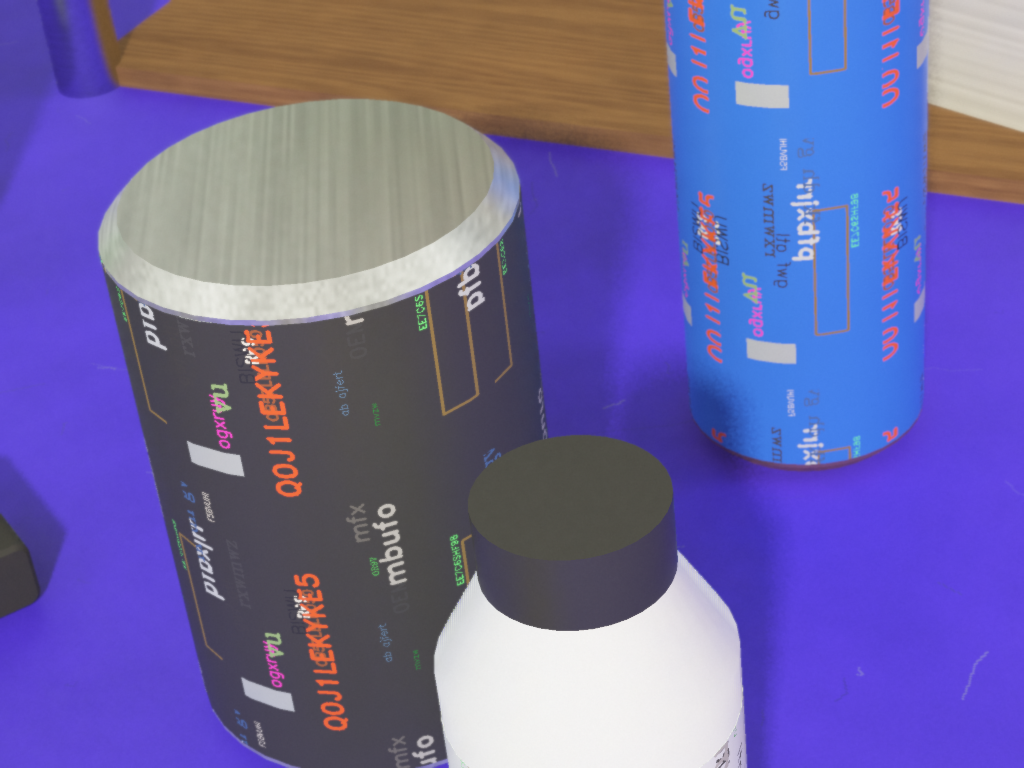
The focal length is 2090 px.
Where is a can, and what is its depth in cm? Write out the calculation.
Position in the image: (325, 404)
Opposite edges: (149, 459), (545, 415)
Span in pixels = sqrt((545 - 149)^2 + (459 - 415)^2) = 398 px
Real span: about 7.2 cm
Depth = focal length * real span / span in pixels = 2090 * 7.2 / 398 = 37.8 cm
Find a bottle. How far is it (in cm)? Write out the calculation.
Position in the image: (586, 622)
Opposite edges: (458, 601), (722, 601)
Span in pixels = 722 - 458 = 264 px
Real span: about 4.0 cm
Depth = focal length * real span / span in pixels = 2090 * 4.0 / 264 = 31.7 cm
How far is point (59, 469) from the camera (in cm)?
49.2
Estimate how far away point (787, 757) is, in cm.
39.1
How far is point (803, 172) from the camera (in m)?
0.42
